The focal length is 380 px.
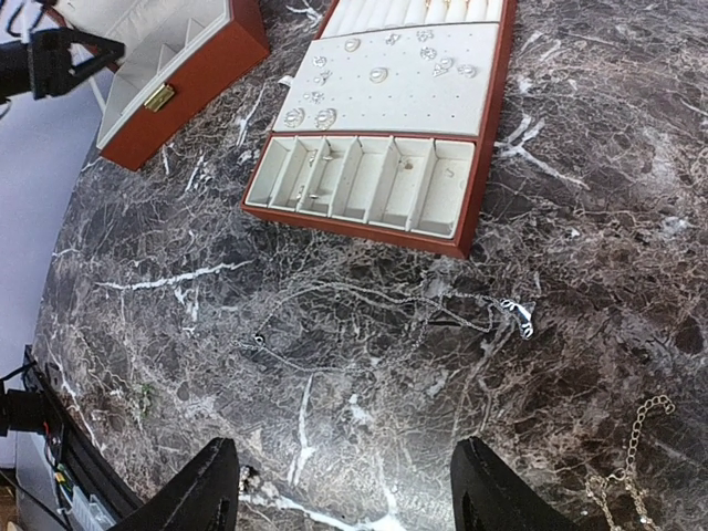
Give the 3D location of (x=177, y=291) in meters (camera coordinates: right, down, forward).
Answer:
(-0.144, 0.022, 0.307)

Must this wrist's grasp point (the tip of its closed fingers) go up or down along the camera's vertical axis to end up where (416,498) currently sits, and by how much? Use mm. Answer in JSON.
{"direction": "down", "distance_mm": 68}

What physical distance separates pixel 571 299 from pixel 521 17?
198mm

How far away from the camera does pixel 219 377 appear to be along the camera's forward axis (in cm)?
25.7

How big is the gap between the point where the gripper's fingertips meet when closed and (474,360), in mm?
104

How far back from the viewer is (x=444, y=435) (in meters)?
0.172

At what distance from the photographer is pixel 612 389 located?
13.8 cm

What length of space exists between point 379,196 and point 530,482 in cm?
16.9

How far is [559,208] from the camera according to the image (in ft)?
0.563

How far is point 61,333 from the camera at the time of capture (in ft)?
1.448

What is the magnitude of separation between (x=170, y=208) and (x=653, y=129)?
1.292 feet

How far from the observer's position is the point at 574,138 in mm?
174

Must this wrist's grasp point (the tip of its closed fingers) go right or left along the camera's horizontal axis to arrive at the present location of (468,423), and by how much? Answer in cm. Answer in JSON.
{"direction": "right", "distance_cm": 6.1}

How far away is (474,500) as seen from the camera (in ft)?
0.252

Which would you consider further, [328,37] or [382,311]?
[328,37]

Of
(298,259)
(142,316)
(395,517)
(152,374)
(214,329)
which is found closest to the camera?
(395,517)

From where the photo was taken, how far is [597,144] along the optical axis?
6.56 inches

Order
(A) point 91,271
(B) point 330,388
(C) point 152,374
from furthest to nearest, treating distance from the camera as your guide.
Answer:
1. (A) point 91,271
2. (C) point 152,374
3. (B) point 330,388

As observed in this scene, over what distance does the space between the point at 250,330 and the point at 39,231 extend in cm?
60.5

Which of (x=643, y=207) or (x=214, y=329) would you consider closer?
(x=643, y=207)

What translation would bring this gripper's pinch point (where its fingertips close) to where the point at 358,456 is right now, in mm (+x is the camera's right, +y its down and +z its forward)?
(8, 52, 97)

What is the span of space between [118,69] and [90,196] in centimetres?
20.1

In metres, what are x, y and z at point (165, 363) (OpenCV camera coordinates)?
(-0.153, 0.083, 0.293)

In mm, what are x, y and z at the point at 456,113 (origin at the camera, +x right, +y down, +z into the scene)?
(62, -84, 190)

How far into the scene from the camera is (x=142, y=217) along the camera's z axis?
1.235 ft

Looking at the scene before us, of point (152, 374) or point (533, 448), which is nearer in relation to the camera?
point (533, 448)

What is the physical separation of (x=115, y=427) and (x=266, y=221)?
0.879 ft
